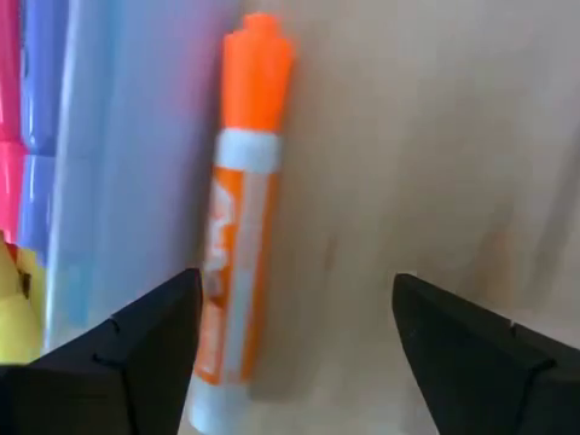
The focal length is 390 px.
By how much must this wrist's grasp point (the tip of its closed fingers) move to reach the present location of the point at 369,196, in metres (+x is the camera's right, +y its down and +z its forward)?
(0.019, -0.026, 0.003)

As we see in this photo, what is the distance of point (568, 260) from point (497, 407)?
0.056 m

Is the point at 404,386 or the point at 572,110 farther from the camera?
the point at 404,386

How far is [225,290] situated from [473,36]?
0.299 ft

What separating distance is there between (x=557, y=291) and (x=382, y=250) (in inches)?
1.80

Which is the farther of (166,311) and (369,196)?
(369,196)

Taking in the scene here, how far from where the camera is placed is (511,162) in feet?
0.339

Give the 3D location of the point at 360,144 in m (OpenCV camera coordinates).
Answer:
(0.019, -0.020, 0.110)

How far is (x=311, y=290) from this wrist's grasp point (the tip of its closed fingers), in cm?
1.3

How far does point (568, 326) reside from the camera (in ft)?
0.353

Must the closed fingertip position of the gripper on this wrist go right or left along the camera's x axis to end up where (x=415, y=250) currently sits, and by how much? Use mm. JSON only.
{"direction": "right", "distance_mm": 32}

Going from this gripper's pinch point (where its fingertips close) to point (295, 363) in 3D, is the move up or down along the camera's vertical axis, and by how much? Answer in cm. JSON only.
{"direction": "down", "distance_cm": 2.8}

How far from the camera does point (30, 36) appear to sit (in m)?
0.085

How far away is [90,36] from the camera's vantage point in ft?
0.274

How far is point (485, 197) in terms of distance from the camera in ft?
0.348

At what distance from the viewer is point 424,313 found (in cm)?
9.0

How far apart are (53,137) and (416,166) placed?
9.2 centimetres

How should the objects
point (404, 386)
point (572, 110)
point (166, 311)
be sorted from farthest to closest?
point (404, 386)
point (572, 110)
point (166, 311)

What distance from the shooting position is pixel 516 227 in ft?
0.347

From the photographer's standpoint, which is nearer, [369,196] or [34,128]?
[34,128]

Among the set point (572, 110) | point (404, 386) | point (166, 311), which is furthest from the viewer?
point (404, 386)

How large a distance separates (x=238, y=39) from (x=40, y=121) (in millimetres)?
51

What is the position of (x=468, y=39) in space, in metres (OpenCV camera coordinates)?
(0.044, -0.045, 0.100)

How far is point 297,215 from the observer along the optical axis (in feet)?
0.387

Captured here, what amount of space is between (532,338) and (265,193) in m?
0.064

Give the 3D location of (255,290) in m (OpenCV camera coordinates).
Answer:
(-0.010, 0.021, 0.110)

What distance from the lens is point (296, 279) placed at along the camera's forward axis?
122 mm
